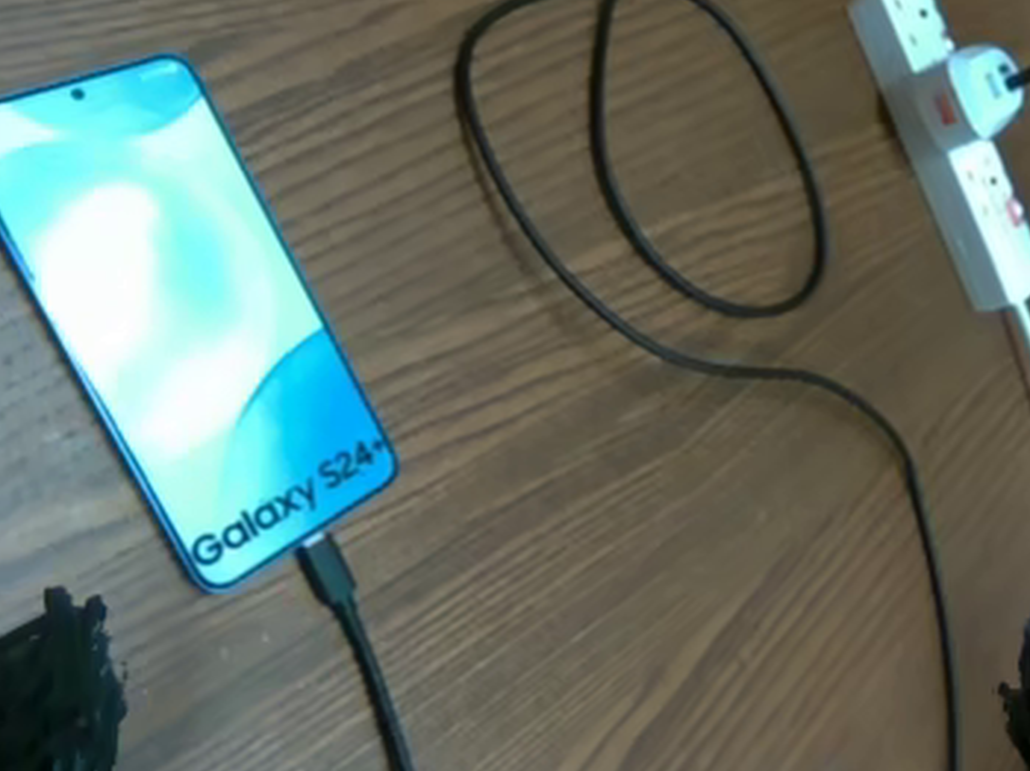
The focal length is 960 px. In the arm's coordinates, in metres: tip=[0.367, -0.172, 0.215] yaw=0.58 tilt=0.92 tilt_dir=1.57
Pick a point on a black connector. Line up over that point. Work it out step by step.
Black connector: at (328, 572)
Going straight down, the gripper lands at: (102, 609)
Offset right in the image ≈ 0.064 m
Offset up in the image ≈ 0.012 m
Image right, in the arm's axes = (cos(yaw), sin(yaw)) = (cos(0.58), sin(0.58)) = (0.836, 0.548)
Image up, in the arm's axes = (-sin(yaw), cos(yaw)) = (-0.548, 0.836)
Move = offset right × image right + offset up × image up = 0.064 × (0.836, 0.548) + 0.012 × (-0.548, 0.836) = (0.047, 0.045) m
Goal = tip + move = (0.367, -0.172) + (0.047, 0.045) = (0.414, -0.127) m
Length of the move = √(0.047² + 0.045²) = 0.065 m
Already lined up (within 0.02 m)? 0.065 ≥ 0.02, so no
